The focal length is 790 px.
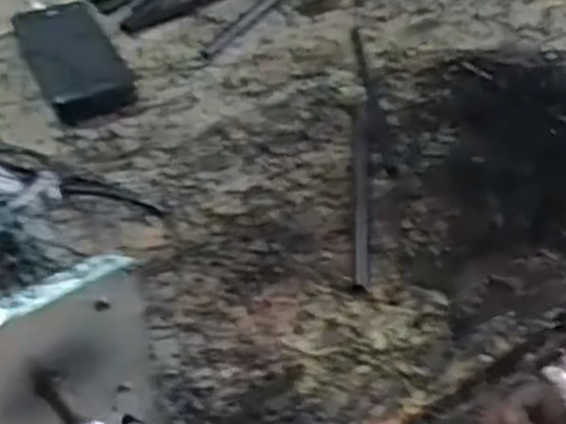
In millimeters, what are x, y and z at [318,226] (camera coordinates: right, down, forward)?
(27, 11, 591)

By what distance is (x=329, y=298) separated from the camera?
21.29 inches

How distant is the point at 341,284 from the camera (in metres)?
0.545

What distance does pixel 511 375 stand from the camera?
51.6 centimetres

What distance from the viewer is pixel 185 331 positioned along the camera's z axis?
522 millimetres

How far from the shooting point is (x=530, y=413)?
2.699 feet

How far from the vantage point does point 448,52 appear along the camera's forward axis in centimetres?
75.5

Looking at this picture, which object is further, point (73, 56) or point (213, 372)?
point (73, 56)

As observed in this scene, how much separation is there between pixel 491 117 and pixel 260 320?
0.930ft

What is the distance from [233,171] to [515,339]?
257 millimetres

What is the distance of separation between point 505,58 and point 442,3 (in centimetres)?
14.9

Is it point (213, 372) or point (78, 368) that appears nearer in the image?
point (78, 368)

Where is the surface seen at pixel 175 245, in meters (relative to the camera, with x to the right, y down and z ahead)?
(-0.077, 0.024, 0.576)

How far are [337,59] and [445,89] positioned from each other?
0.112m

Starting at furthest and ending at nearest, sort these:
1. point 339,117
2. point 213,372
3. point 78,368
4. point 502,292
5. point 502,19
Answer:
point 502,19, point 339,117, point 502,292, point 213,372, point 78,368

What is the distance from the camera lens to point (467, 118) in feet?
2.241

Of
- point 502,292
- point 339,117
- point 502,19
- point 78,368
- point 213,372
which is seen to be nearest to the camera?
point 78,368

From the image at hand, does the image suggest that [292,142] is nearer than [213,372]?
No

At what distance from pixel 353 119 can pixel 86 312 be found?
0.340 metres

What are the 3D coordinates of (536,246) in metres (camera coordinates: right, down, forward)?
(0.190, 0.026, 0.579)

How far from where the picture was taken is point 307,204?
0.609 meters

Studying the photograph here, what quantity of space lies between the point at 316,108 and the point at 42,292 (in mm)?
361

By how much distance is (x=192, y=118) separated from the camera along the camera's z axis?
68.4 cm
